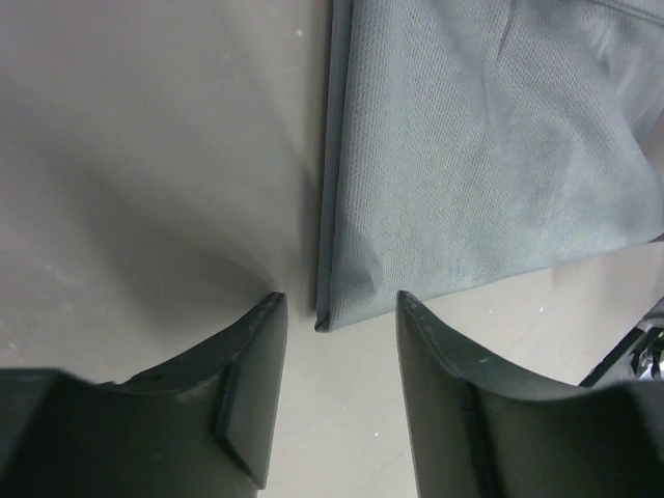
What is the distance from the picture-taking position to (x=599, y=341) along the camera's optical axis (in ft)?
1.326

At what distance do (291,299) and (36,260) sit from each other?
0.080m

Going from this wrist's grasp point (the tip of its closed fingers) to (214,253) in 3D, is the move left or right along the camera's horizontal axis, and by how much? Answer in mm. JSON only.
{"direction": "left", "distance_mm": 40}

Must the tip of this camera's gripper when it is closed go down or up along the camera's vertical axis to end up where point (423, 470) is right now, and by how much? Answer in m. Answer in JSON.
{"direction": "down", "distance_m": 0.034}

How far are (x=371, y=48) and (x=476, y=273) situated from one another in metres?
0.130

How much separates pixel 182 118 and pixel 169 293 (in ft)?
0.174

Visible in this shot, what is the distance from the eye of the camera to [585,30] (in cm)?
17.2

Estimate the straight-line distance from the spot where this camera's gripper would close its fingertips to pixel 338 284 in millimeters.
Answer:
9

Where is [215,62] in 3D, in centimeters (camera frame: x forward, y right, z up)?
(10.3, -3.1, 4.8)

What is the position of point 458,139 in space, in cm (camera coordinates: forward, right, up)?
(16.3, 4.9, 4.4)

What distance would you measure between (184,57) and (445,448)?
105 millimetres

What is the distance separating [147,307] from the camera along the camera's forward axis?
0.404 feet

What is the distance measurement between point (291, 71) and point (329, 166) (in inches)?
1.31

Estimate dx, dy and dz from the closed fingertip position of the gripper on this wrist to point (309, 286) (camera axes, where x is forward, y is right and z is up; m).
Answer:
(0.007, -0.012, 0.005)

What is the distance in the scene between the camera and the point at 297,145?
0.126 m

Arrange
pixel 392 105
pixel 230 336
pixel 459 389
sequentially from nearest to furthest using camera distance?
pixel 459 389 < pixel 230 336 < pixel 392 105

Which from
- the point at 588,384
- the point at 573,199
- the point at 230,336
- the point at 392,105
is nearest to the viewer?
the point at 230,336

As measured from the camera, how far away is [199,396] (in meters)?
0.061

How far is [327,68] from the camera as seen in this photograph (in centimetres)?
12.1

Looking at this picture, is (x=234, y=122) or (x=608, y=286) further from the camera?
(x=608, y=286)

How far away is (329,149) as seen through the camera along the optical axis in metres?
0.134

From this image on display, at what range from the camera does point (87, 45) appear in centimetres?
8.8

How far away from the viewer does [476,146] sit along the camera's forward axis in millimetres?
170

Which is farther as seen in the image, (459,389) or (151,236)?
(151,236)

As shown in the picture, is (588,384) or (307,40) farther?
(588,384)

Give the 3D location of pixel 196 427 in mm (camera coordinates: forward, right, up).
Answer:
(59, -21, -26)

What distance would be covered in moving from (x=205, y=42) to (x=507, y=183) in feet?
0.485
